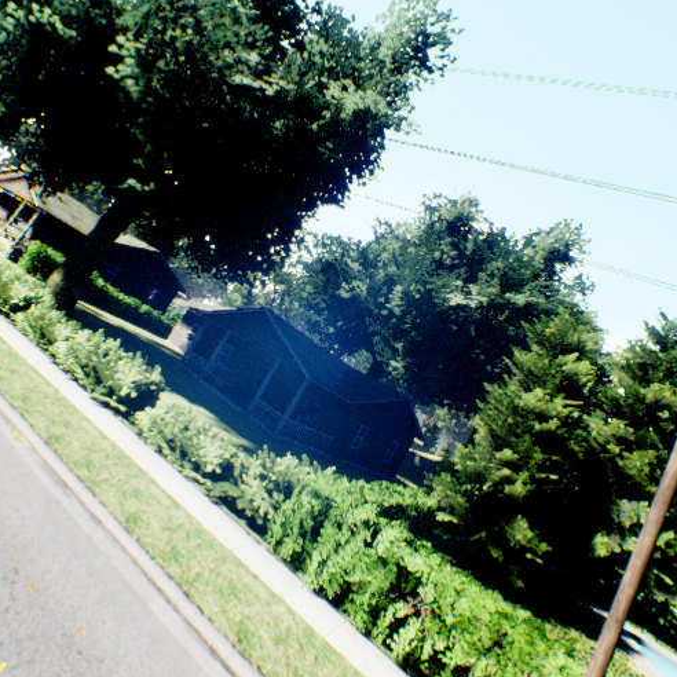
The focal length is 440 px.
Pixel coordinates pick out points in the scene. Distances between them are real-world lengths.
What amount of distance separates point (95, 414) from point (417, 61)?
68.3 ft

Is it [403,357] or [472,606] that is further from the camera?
[403,357]

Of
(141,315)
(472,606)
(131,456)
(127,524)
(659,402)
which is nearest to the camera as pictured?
(127,524)

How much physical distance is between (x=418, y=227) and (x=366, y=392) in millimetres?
26989

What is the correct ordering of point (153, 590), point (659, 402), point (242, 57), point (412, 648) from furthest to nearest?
point (659, 402)
point (242, 57)
point (412, 648)
point (153, 590)

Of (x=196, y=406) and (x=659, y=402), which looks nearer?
(x=196, y=406)

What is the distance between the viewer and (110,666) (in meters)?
4.88

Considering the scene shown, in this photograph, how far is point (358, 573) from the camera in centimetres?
859

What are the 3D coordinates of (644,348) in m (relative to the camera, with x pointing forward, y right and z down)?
(35.81, 25.32, 0.73)

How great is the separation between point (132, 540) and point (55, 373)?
7815 millimetres

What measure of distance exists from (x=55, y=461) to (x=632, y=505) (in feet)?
123

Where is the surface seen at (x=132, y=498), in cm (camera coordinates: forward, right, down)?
(830, -369, 285)

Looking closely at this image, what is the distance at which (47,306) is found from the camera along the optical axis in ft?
51.5

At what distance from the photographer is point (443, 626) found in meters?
7.99

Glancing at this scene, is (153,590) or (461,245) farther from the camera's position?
(461,245)

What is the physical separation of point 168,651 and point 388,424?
1053 inches

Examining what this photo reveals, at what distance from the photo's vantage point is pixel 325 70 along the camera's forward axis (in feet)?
65.2

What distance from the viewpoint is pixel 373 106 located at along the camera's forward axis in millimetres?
17945

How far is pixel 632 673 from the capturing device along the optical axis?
17.3m

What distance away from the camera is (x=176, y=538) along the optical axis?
7.83 meters

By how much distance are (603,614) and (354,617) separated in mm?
28500

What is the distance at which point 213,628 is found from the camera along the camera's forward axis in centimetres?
617

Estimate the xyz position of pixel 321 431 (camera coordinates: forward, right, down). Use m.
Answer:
(27.83, -1.00, 5.62)
